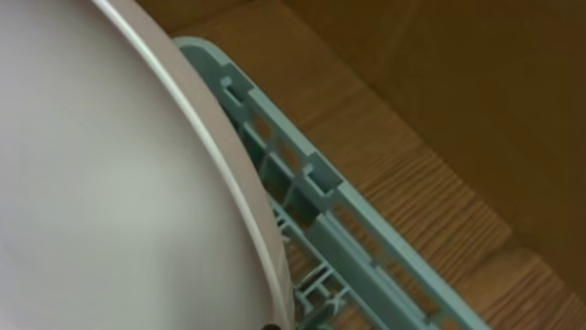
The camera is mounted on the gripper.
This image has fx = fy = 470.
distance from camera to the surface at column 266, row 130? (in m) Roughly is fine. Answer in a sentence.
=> In camera coordinates, the surface at column 266, row 130 has a depth of 0.37 metres.
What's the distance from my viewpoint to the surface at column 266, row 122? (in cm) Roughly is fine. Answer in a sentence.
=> In camera coordinates, the surface at column 266, row 122 has a depth of 34 centimetres.
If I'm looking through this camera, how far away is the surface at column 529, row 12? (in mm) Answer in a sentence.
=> The surface at column 529, row 12 sits 330 millimetres from the camera.
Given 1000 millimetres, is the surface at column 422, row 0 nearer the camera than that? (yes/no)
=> Yes.
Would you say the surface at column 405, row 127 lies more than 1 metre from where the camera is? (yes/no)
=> No.
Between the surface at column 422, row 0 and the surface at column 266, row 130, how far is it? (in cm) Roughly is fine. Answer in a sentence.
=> The actual distance between the surface at column 266, row 130 and the surface at column 422, row 0 is close to 17 centimetres.
